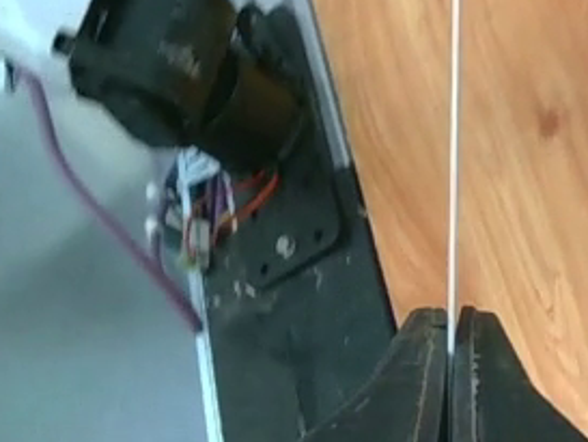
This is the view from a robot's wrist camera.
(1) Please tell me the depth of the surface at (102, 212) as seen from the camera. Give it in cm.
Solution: Its depth is about 68.4 cm.
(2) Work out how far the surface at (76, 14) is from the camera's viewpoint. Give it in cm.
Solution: It's about 47.5 cm away.
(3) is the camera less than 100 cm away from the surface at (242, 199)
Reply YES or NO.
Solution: YES.
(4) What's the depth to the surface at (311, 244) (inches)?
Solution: I'd estimate 20.8 in.
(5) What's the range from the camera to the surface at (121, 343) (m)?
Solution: Approximately 0.615 m.
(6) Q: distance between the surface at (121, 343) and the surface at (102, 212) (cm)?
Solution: They're about 11.2 cm apart.
